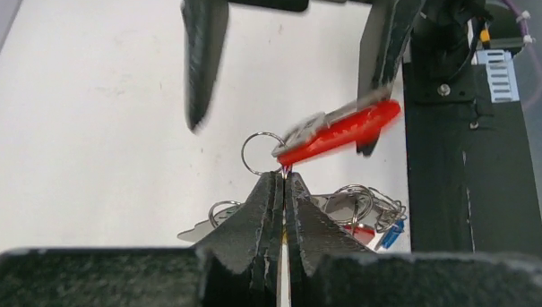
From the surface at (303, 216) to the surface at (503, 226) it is 376 mm.
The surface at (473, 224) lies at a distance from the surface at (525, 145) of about 106 mm.
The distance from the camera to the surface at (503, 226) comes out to 390 mm.
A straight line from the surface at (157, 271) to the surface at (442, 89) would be 477 mm long.
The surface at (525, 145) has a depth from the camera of 409 mm.
